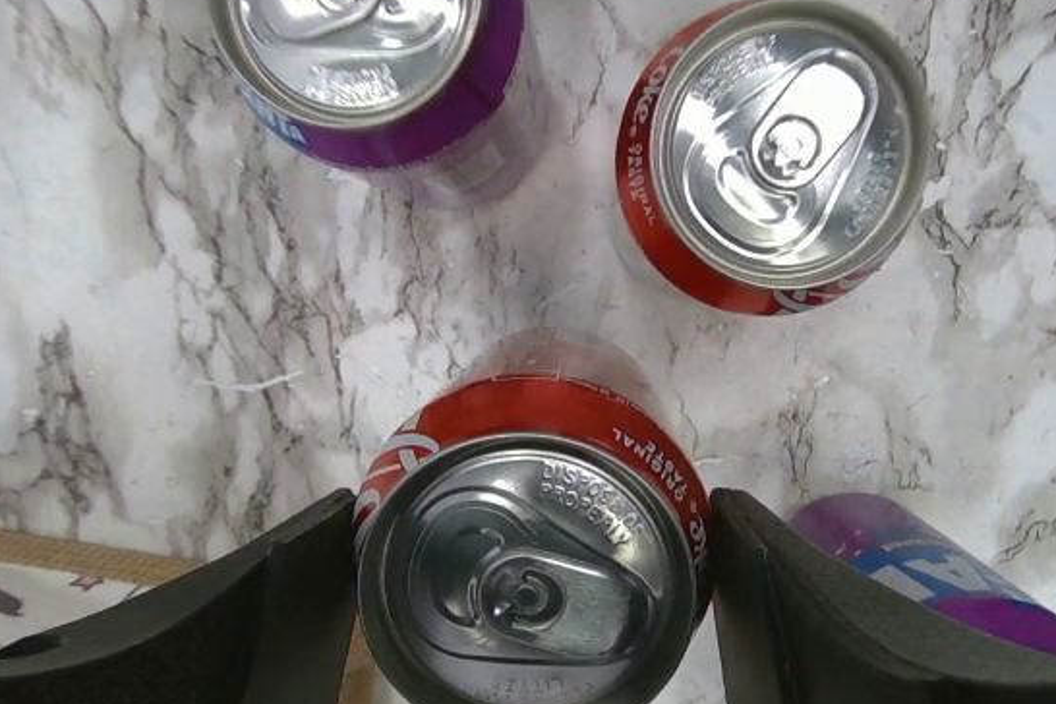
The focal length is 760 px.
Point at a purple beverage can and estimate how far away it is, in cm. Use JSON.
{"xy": [383, 55], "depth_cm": 14.5}
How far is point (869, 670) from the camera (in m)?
0.065
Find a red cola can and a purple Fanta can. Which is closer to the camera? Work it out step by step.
Red cola can: pixel (770, 161), depth: about 14.5 cm
Purple Fanta can: pixel (869, 530), depth: about 22.5 cm
Compare the depths: 14.5 < 22.5
Closer to the camera: red cola can
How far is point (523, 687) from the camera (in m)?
0.122
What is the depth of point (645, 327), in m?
0.264
